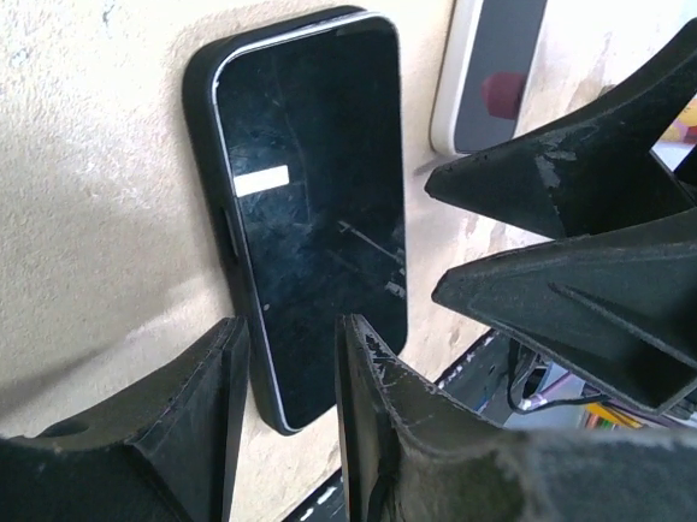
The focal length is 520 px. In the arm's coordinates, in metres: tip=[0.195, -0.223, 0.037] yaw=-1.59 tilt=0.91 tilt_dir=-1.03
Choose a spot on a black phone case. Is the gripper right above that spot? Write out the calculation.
Black phone case: pixel (201, 70)
Going straight down, the gripper lands at: (236, 296)
Error right in the image ~ -0.008 m
Error up in the image ~ 0.069 m
Image right, in the arm's axes = (cos(yaw), sin(yaw)) = (cos(-1.59), sin(-1.59)) = (-0.019, -1.000)
Image up, in the arm's axes = (-sin(yaw), cos(yaw)) = (1.000, -0.019)
Move = error right * image right + error up * image up = -0.008 * (-0.019, -1.000) + 0.069 * (1.000, -0.019) = (0.069, 0.007) m
New position = tip + move = (0.195, -0.223) + (0.069, 0.007) = (0.264, -0.216) m
Length of the move = sqrt(0.069**2 + 0.007**2) = 0.069 m
Lined up (within 0.02 m)? 0.069 >= 0.02, so no
